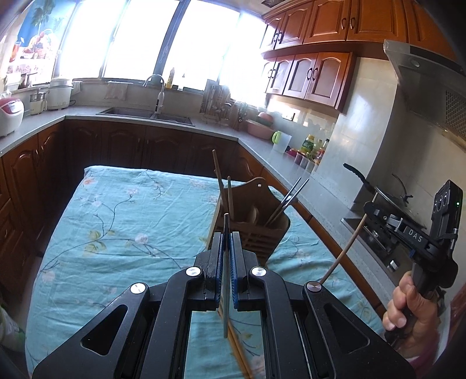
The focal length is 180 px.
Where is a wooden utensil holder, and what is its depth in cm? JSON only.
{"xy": [261, 240], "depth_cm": 35.3}
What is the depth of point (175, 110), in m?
1.587
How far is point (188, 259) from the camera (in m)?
0.359
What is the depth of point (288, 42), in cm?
101.9
